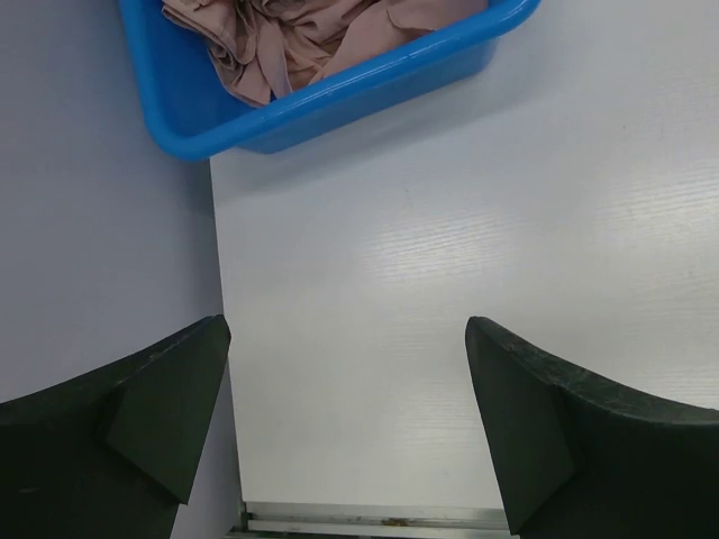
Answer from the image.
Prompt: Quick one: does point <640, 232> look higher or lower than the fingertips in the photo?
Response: In the photo, point <640, 232> appears higher than the fingertips.

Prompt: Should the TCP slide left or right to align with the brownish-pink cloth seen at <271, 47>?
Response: I'd say left.

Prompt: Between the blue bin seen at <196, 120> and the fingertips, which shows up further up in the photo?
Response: In the photo, the blue bin seen at <196, 120> appears further up.

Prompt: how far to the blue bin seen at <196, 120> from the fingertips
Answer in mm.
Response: Distance is 302 millimeters.

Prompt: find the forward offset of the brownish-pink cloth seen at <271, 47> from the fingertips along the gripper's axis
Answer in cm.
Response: Roughly 34.7 centimeters ahead of the tips.

